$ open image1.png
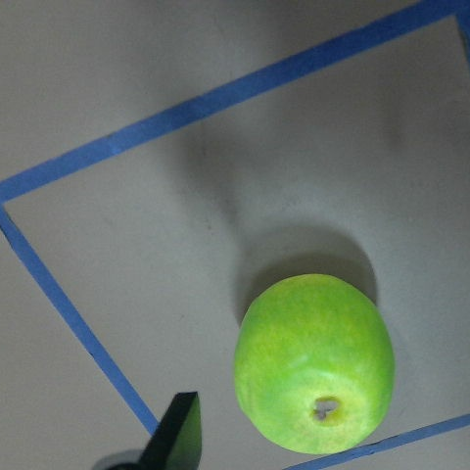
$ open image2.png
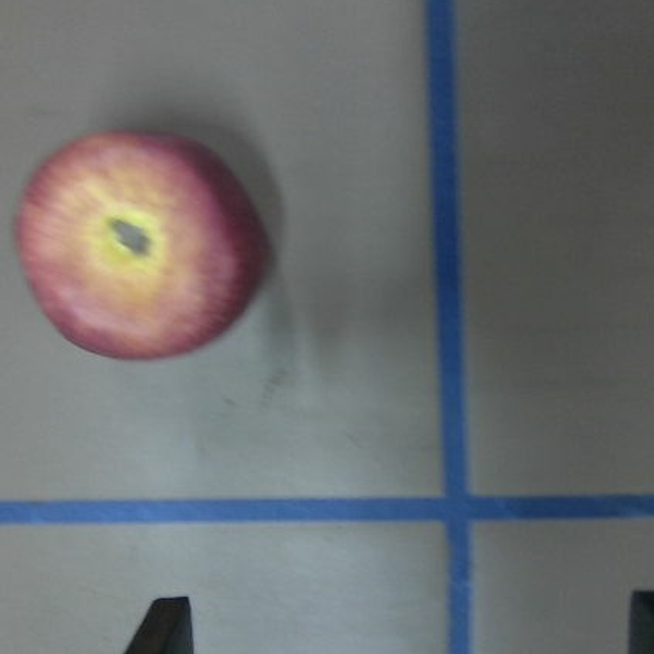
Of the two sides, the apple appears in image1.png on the right.
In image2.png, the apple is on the left.
